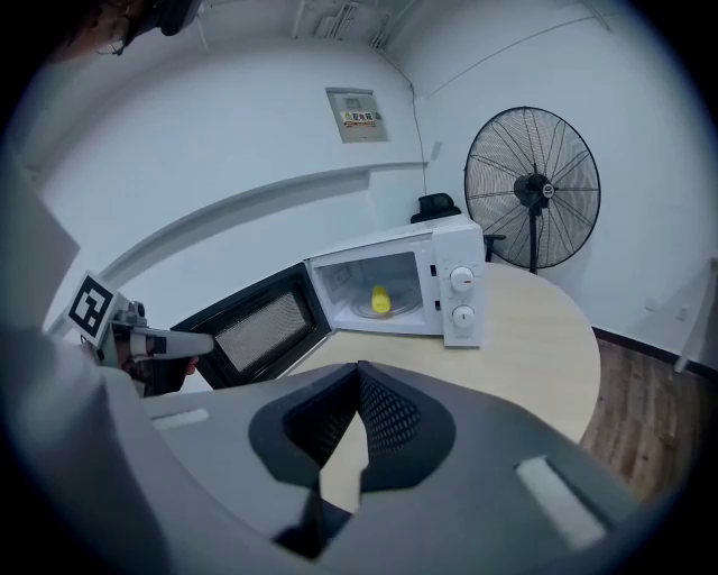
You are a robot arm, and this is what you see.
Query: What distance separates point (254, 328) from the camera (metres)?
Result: about 0.359 m
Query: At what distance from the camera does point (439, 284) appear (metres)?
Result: about 0.318 m
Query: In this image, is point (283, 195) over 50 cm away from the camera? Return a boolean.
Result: true
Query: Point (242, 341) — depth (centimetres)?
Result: about 33.5 cm
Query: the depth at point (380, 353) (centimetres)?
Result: about 39.4 cm
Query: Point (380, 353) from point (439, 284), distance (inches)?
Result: about 8.4 in
